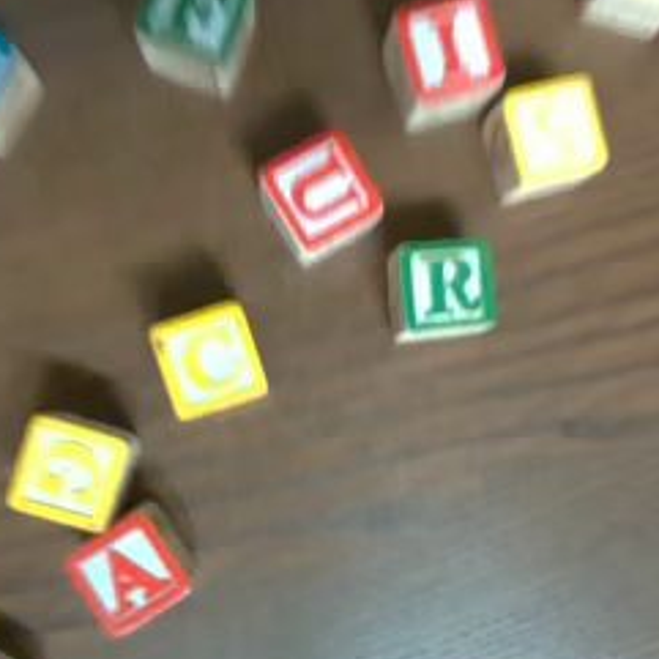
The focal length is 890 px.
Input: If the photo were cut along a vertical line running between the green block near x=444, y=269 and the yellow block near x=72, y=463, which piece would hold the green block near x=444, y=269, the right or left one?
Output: Right
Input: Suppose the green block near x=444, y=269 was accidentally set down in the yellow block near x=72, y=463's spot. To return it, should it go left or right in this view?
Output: Right
